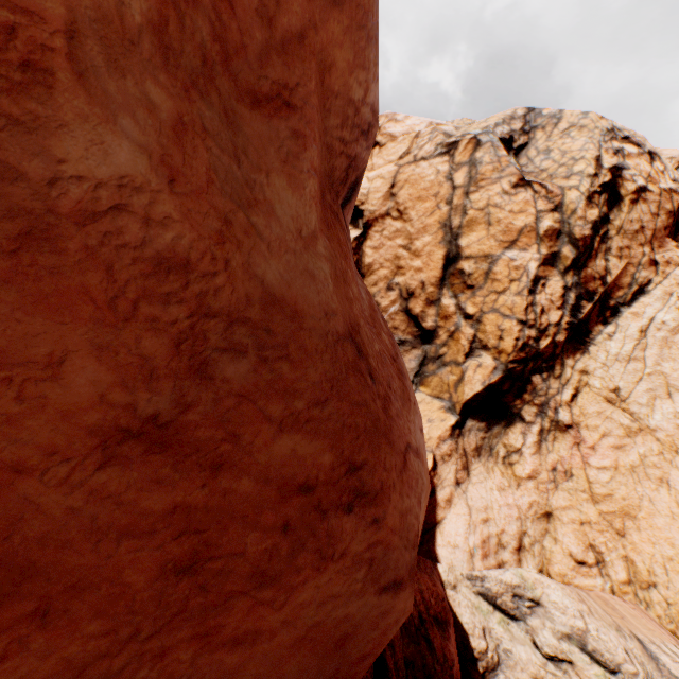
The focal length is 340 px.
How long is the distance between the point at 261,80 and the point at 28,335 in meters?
1.73

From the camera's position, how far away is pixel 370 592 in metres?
2.31

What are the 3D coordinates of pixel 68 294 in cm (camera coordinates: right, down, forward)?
(-84, -14, 105)

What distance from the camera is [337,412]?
6.79 feet

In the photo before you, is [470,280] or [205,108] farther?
[470,280]

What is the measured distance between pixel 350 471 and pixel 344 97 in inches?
110

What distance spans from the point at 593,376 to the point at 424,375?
27.9 ft

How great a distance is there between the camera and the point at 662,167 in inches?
712

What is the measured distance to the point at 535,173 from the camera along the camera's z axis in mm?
18281

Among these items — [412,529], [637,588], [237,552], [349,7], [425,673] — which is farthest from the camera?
[637,588]

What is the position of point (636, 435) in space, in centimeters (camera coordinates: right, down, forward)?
(1475, 478, 1689)

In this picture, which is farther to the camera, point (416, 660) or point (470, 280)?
point (470, 280)

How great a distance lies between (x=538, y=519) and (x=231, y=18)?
20.0 metres

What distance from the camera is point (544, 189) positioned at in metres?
17.0

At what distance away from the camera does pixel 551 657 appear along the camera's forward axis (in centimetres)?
1143

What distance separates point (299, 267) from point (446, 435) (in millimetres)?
16943

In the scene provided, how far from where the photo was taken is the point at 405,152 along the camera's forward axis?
831 inches

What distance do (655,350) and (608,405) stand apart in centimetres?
380

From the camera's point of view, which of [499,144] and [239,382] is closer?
[239,382]

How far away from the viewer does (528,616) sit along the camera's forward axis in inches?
481

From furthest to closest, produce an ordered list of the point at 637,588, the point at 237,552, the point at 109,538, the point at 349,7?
the point at 637,588
the point at 349,7
the point at 237,552
the point at 109,538

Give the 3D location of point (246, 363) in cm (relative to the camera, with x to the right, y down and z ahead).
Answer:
(-46, 12, 168)

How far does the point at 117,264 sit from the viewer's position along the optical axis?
1.13 meters
